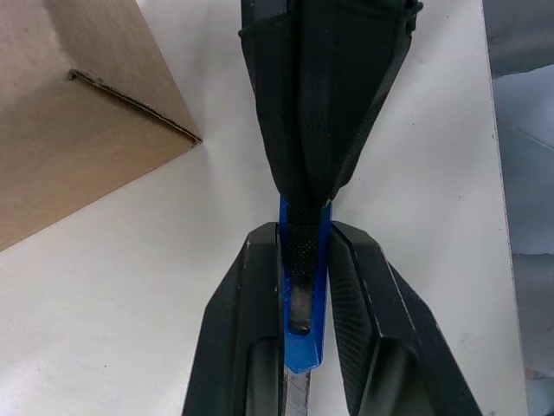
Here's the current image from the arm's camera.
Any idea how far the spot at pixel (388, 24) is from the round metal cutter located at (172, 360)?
I can't tell, because I don't see any round metal cutter.
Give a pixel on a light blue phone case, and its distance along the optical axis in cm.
I can't tell, because I don't see any light blue phone case.
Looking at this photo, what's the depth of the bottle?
I can't spot any bottle.
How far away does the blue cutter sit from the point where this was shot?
9.9 cm
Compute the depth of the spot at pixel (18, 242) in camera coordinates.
12.7 cm
